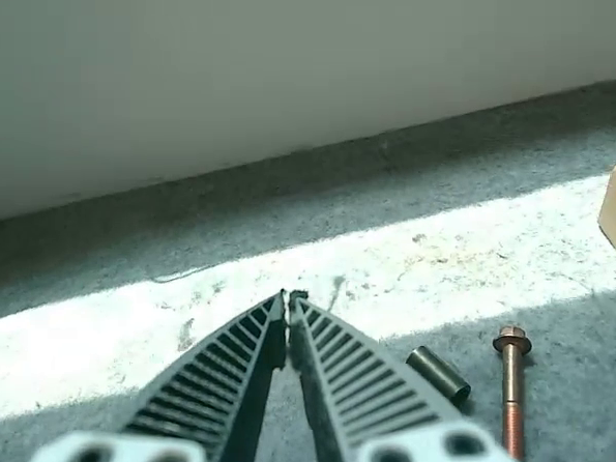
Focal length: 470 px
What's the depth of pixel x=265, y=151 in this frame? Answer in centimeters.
Approximately 49.5 cm.
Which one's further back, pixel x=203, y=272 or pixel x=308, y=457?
The farther one is pixel x=203, y=272.
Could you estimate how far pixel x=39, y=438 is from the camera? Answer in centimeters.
Maybe 28.7 cm.
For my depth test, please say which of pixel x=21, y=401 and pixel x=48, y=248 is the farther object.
pixel x=48, y=248
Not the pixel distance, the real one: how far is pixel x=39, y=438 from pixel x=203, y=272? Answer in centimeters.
That's roughly 15.1 cm.
